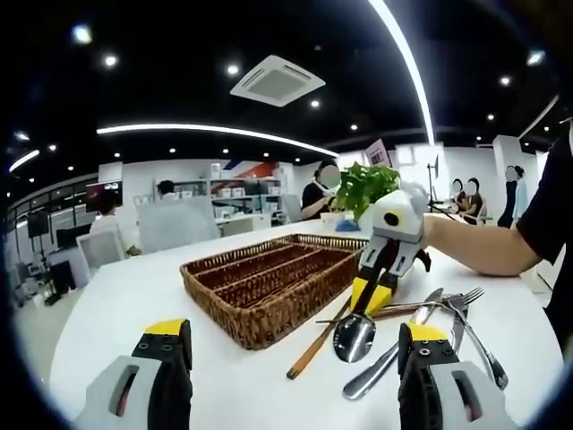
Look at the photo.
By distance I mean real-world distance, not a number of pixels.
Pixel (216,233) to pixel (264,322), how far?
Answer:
91.7 centimetres
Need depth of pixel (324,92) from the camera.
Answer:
237.2 centimetres
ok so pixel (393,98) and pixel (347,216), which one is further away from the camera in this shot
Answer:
Pixel (393,98)
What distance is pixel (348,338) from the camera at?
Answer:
17.2 centimetres
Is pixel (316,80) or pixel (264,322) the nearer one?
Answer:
Pixel (264,322)
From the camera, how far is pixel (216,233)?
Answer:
98.8 centimetres
